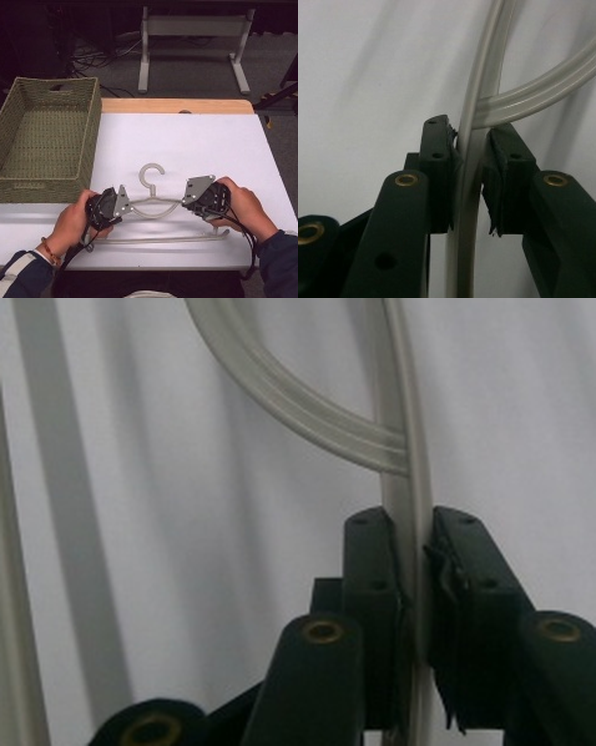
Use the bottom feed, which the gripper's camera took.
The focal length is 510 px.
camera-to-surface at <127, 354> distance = 16.2 centimeters
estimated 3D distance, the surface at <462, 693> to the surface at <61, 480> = 12.5 centimeters
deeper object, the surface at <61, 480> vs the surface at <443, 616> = the surface at <61, 480>
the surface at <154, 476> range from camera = 15.7 centimeters
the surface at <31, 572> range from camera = 14.6 centimeters
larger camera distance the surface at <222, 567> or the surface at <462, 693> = the surface at <222, 567>
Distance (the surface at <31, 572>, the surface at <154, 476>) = 4.1 centimeters
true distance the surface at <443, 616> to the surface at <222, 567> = 8.6 centimeters
